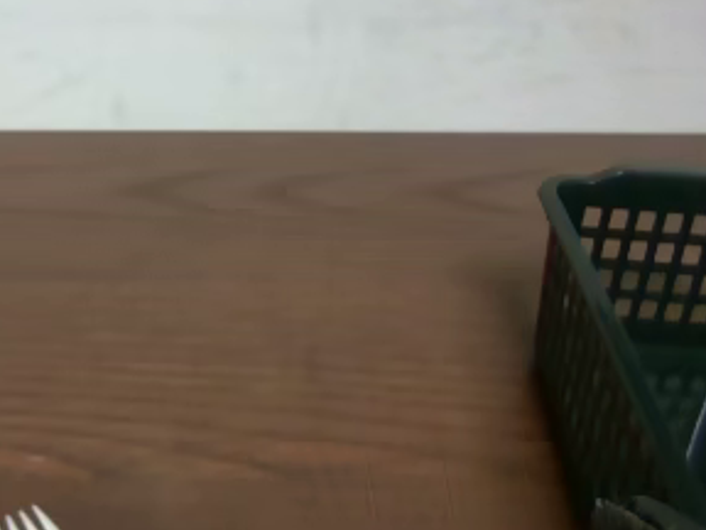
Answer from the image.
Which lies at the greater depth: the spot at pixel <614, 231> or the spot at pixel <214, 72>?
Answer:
the spot at pixel <214, 72>
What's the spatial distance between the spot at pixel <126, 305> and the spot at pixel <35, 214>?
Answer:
118 mm
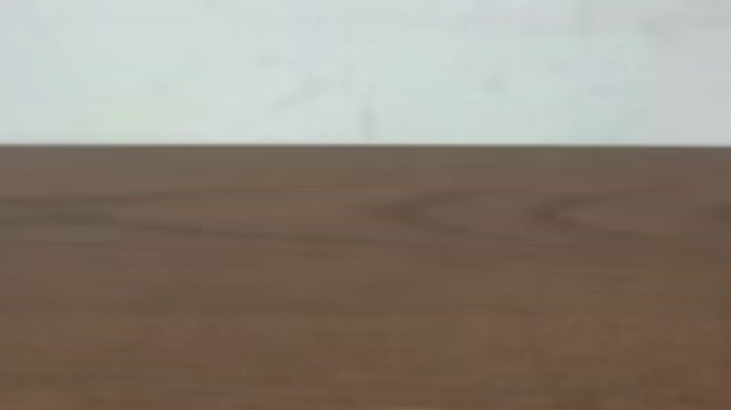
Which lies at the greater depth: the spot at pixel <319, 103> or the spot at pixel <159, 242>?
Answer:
the spot at pixel <319, 103>
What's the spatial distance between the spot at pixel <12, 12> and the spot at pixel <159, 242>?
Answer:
204 mm
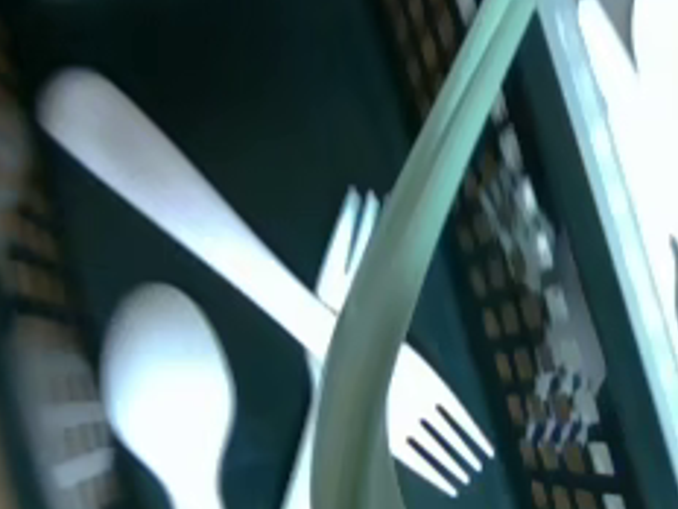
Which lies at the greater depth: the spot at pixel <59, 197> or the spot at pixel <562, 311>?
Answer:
the spot at pixel <59, 197>
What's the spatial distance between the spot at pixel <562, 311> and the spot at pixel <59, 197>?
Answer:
136 mm
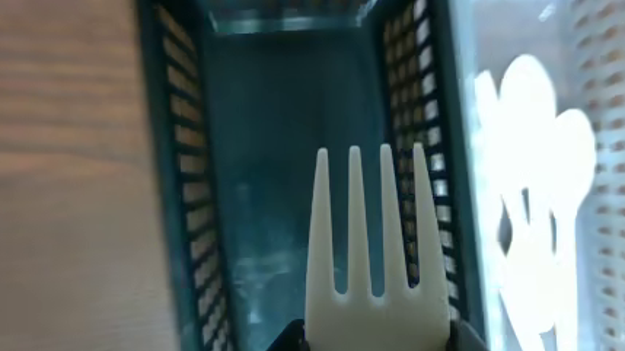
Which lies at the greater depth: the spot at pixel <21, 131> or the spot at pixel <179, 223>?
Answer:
the spot at pixel <21, 131>
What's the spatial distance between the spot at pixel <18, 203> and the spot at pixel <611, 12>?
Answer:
339 mm
